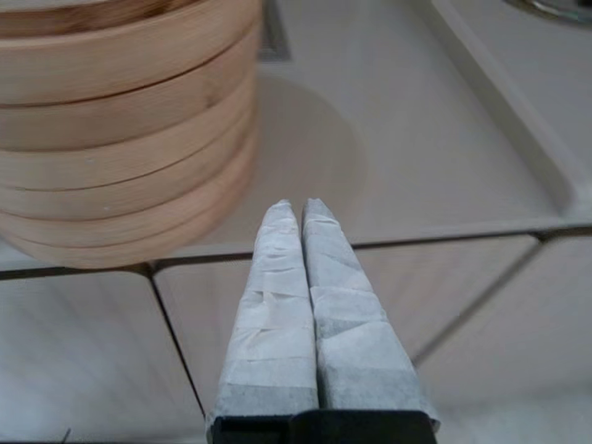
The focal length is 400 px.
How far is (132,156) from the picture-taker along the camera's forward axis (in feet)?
0.768

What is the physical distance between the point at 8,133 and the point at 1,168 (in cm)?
3.3

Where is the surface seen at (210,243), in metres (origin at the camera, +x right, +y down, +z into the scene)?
(-0.075, 0.019, 0.342)

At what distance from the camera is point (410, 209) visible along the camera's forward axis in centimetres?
41.5

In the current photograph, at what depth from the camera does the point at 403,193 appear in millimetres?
428

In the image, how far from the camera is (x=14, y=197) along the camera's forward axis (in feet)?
0.786

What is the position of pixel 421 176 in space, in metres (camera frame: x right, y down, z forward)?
(0.136, -0.050, 0.445)

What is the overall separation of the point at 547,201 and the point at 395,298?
0.185 metres

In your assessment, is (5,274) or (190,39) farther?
(5,274)

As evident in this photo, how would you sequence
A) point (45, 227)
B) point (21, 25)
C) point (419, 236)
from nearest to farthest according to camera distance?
point (21, 25) → point (45, 227) → point (419, 236)

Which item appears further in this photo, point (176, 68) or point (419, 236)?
point (419, 236)

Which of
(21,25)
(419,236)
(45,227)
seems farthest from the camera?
(419,236)

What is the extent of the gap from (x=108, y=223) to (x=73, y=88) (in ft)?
0.344

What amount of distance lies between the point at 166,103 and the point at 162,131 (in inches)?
0.74

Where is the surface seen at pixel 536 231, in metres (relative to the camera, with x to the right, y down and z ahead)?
(0.245, 0.010, 0.424)

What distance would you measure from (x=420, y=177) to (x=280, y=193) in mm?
154

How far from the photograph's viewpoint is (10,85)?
0.591ft

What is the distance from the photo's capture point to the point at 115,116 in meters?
0.210

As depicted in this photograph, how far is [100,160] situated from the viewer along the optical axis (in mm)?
226

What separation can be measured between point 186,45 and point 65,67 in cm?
6.1

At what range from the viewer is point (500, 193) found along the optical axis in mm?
437

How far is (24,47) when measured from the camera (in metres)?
0.168

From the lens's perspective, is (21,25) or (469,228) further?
(469,228)
